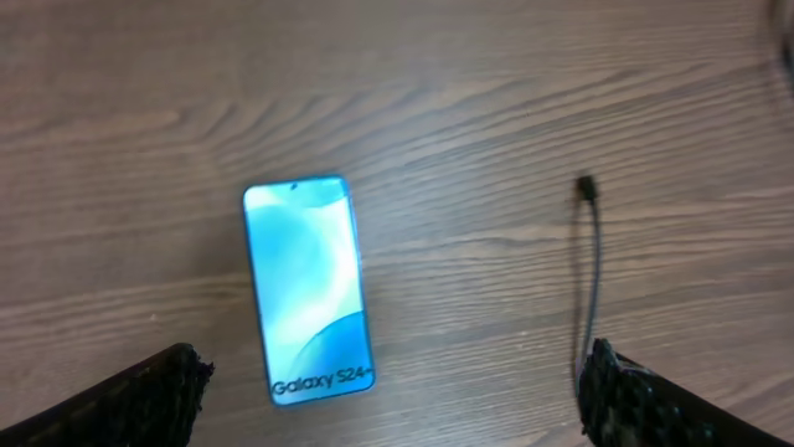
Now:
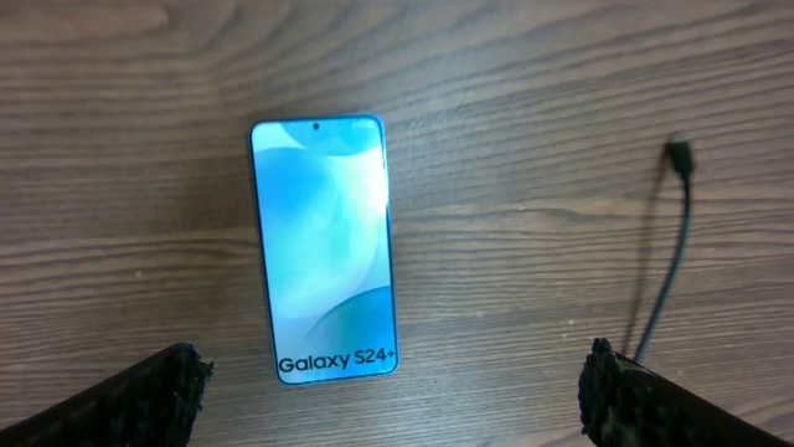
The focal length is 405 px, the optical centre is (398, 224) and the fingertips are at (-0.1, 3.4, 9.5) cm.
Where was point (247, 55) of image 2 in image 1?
[239, 138]
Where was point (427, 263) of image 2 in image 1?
[393, 291]
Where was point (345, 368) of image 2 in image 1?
[330, 387]
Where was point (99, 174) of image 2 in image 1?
[124, 237]
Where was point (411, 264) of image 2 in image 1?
[380, 292]
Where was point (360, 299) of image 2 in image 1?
[338, 325]
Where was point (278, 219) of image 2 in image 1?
[268, 262]
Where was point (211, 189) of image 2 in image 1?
[214, 242]
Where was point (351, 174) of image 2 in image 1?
[324, 221]
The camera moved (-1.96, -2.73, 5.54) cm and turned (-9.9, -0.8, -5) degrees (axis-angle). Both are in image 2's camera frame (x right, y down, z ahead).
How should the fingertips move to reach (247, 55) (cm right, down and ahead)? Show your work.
Same point in image 1: (239, 138)
Lens distortion: small
With the camera's turn undone = (239, 138) rotated by (9.9, 0.8, 5) degrees = (248, 48)
Disparity in y = 48 − 55 = -7 px, too small to triangulate
Depth ≈ 22.2 cm
Right of the camera = (x − centre x) × depth ÷ focal length = (247 − 398) × 22.2 ÷ 405 = -8.3 cm
Down from the camera = (y − centre y) × depth ÷ focal length = (55 − 224) × 22.2 ÷ 405 = -9.3 cm
Offset = (right, down, depth) − fingertips = (-8.3, -9.3, 22.2) − (-0.1, 3.4, 9.5) = (-8.2, -12.7, 12.7) cm
Would the fingertips close on that exact spot? no
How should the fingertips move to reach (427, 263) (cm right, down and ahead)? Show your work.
Same point in image 1: (393, 291)
Lens distortion: small
With the camera's turn undone = (393, 291) rotated by (9.9, 0.8, 5) degrees = (396, 220)
Disparity in y = 220 − 263 = -43 px
Pixels from centre = 220 − 224 = -4 px
Depth = (focal length × move down − pixels from centre × move ahead) ÷ disparity = (405 × (-2.73) − (-4) × 5.54) ÷ (-43) = (-1105.65 − (-22.16)) ÷ (-43) = -1083.49 ÷ (-43) = 25.2 cm
Right of the camera = (x − centre x) × depth ÷ focal length = (427 − 398) × 25.2 ÷ 405 = 1.8 cm
Down from the camera = (y − centre y) × depth ÷ focal length = (263 − 224) × 25.2 ÷ 405 = 2.4 cm
Offset = (right, down, depth) − fingertips = (1.8, 2.4, 25.2) − (-0.1, 3.4, 9.5) = (1.9, -1.0, 15.7) cm
Would the fingertips close on that exact spot? no
